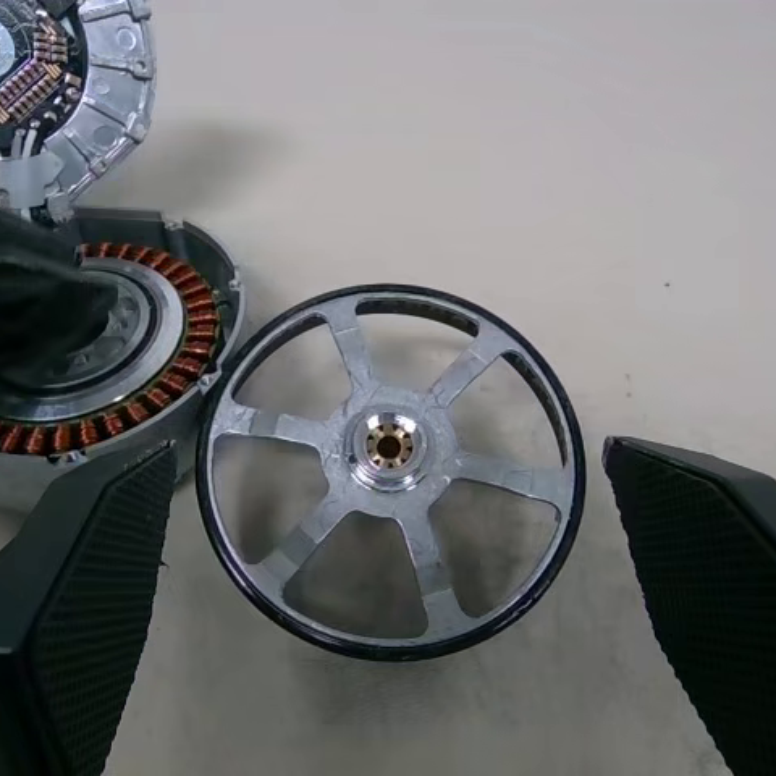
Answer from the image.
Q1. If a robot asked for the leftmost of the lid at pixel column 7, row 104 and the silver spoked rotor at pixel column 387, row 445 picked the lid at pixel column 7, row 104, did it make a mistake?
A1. no

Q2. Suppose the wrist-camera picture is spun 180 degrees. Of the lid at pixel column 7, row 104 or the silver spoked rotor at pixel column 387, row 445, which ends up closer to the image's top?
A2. the silver spoked rotor

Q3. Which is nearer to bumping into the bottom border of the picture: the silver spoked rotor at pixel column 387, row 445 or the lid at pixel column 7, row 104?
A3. the silver spoked rotor

